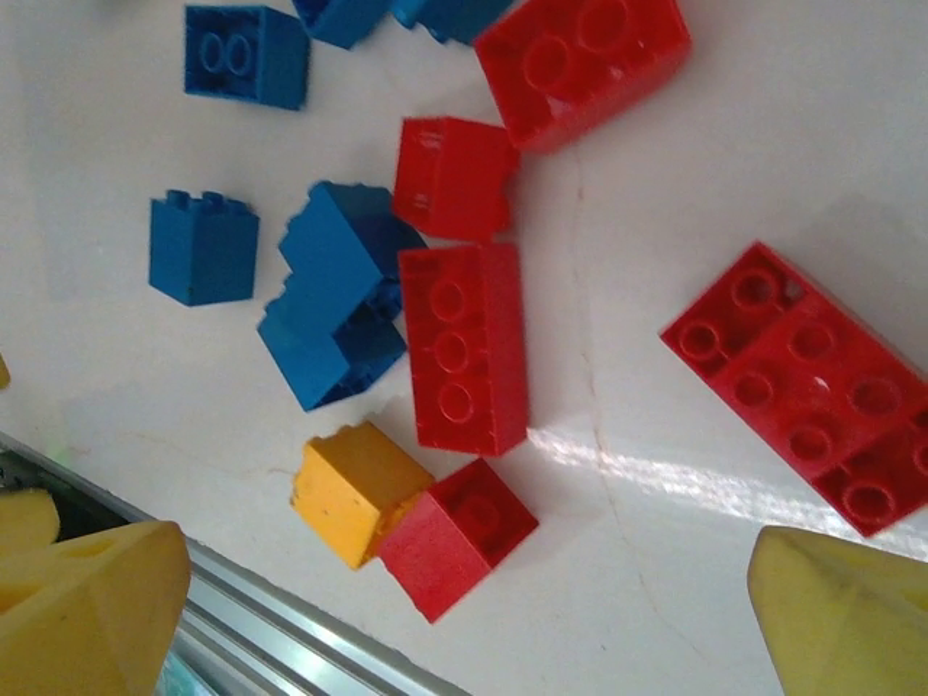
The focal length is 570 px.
Which piece, left or right, would the blue brick seen at [250, 50] land in if the picture were sliced top to bottom at a point between the long red lego seen at [461, 290] and the blue brick seen at [250, 50]?
left

From the camera's view, a person staring at the long red lego seen at [461, 290] hears 'look at the blue brick seen at [250, 50]'. Which way do they turn, left or right?
left

